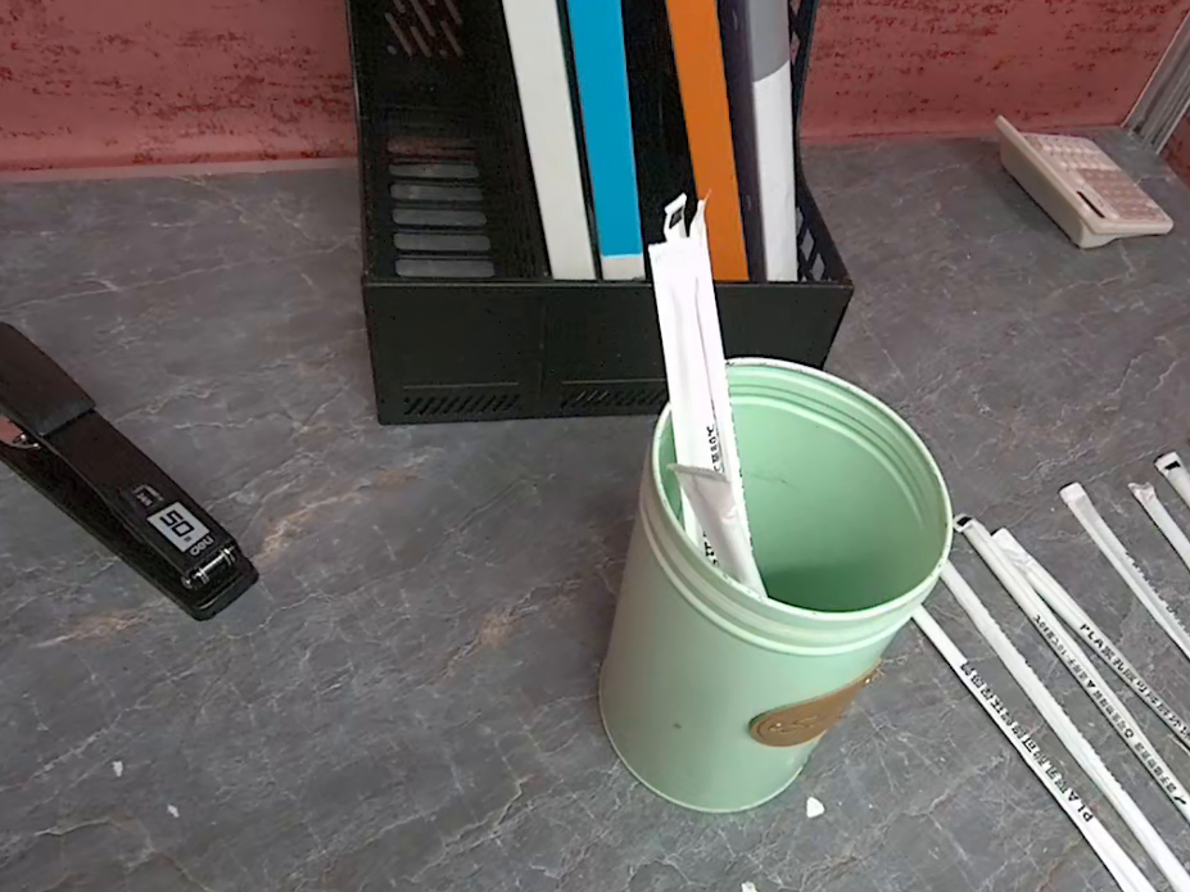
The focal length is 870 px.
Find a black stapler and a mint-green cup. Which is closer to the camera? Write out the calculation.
Black stapler: pixel (45, 429), depth ~ 36.2 cm
Mint-green cup: pixel (729, 674), depth ~ 29.0 cm
Compare the depths: 29.0 < 36.2
Answer: mint-green cup
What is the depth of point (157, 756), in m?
0.350
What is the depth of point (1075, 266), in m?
0.691
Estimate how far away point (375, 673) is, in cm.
38.8
